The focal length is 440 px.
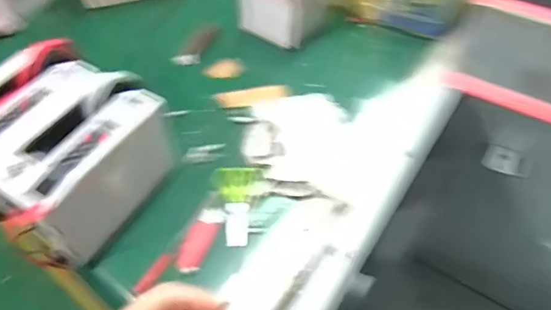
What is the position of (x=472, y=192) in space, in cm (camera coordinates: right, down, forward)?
(20.1, 3.8, 47.9)

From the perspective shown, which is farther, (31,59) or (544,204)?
(31,59)

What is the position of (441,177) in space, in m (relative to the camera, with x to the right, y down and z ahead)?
(0.171, 0.023, 0.481)

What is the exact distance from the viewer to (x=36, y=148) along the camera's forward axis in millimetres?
561

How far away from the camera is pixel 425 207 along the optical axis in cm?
49.4

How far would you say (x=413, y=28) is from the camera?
3.016ft

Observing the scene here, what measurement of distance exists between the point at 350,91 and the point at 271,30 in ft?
0.755

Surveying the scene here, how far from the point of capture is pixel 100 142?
1.802ft

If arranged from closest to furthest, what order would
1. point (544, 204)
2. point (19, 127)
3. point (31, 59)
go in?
point (544, 204), point (19, 127), point (31, 59)

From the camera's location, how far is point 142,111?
586 millimetres

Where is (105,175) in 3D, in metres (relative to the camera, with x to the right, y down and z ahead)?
(-0.223, 0.027, 0.557)

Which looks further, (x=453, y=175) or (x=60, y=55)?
(x=60, y=55)

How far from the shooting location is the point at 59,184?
50.6 cm

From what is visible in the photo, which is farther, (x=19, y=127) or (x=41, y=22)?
(x=41, y=22)

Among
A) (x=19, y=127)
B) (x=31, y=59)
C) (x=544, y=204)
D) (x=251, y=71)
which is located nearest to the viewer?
(x=544, y=204)

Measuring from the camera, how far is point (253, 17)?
882 mm

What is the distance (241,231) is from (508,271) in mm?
316

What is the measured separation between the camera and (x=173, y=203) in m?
0.758

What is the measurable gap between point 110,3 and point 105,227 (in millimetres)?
625

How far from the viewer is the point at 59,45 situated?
2.100 ft

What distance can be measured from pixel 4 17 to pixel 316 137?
75.7 cm

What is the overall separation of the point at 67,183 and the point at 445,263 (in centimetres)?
44.4

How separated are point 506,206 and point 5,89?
675 millimetres
